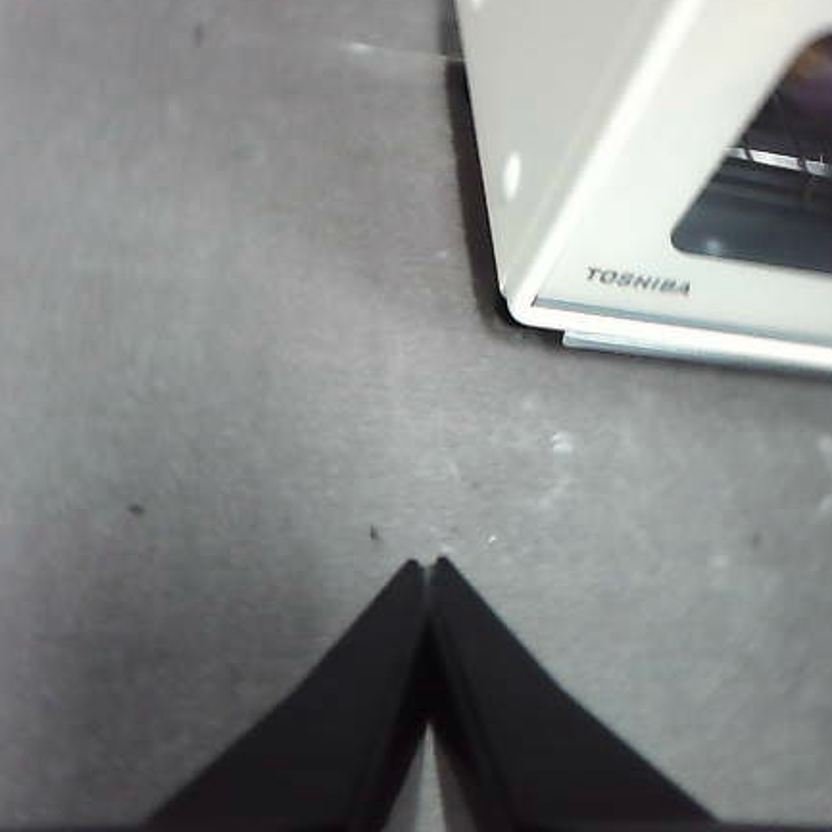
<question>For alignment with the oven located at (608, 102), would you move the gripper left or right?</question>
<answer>right</answer>
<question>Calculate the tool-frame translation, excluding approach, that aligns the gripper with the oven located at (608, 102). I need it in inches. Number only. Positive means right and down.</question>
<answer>[2.0, -2.2]</answer>
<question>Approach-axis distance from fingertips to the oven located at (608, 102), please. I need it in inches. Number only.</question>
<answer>6.4</answer>
